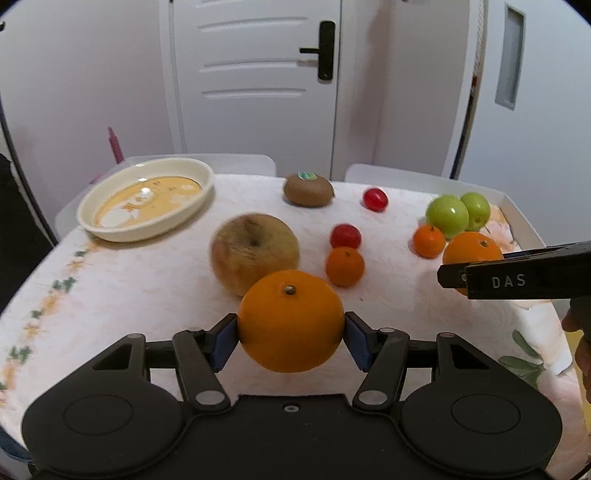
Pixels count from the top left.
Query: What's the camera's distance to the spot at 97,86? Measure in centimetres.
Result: Measured from the camera, the spot at 97,86 is 63.5 centimetres away.
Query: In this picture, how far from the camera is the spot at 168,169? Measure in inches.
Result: The spot at 168,169 sits 15.3 inches from the camera.
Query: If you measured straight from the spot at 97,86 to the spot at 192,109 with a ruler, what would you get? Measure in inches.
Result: The vector from the spot at 97,86 to the spot at 192,109 has a length of 20.9 inches.
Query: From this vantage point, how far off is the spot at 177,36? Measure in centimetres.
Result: The estimated depth of the spot at 177,36 from the camera is 86.3 centimetres.
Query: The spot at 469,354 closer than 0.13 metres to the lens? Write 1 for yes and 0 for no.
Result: 1
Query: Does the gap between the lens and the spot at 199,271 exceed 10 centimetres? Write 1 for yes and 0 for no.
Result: 1
